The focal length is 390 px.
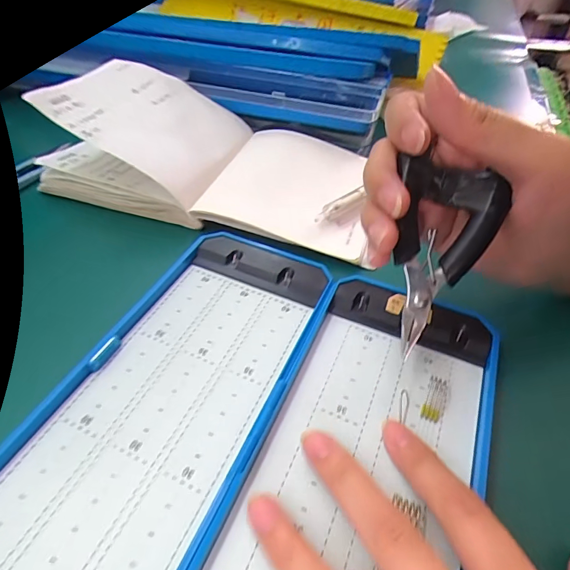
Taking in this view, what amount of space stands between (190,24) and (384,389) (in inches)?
15.86

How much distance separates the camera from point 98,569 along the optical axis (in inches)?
5.29

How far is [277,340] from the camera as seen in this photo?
203mm

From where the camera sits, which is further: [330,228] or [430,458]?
[330,228]

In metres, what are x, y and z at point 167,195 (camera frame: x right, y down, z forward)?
(-0.077, -0.058, 0.256)

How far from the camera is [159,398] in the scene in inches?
7.03

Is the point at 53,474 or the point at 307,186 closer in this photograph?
the point at 53,474

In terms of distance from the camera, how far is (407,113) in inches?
6.65

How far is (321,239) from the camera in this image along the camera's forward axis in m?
0.258

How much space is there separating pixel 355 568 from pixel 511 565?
50 mm

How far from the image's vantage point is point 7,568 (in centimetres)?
13.4

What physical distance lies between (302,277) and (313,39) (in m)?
0.266

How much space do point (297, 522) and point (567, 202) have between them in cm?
16.2

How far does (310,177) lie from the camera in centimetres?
33.1

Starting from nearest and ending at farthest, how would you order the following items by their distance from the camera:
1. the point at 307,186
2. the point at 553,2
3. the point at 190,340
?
the point at 190,340
the point at 307,186
the point at 553,2

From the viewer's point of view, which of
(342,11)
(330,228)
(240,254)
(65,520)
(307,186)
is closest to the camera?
(65,520)

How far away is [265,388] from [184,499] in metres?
0.056

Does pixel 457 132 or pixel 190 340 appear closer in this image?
pixel 457 132

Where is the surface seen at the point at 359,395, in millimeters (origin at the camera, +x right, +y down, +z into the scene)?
(35, 51, 183)

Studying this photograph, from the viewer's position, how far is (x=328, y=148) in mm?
332

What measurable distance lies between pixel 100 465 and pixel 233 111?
28.9 centimetres

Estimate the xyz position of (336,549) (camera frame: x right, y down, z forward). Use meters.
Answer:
(0.018, 0.095, 0.141)

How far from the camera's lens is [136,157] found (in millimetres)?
254
